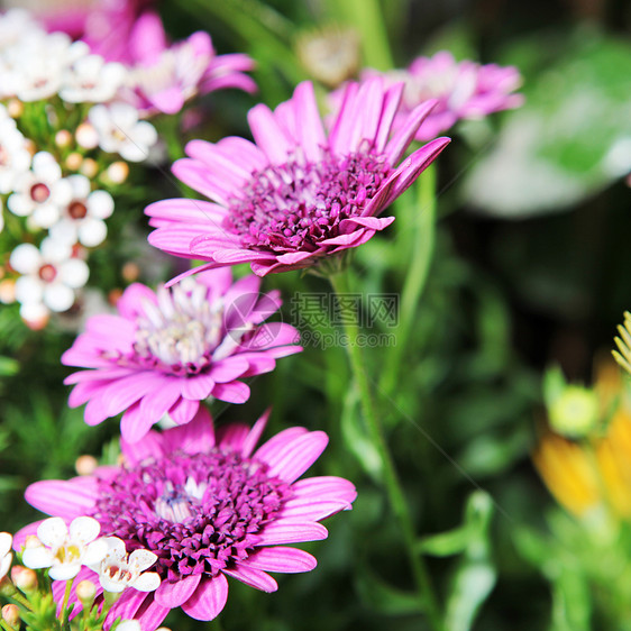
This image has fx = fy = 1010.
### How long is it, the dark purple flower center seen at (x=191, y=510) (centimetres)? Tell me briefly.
3 centimeters end to end.

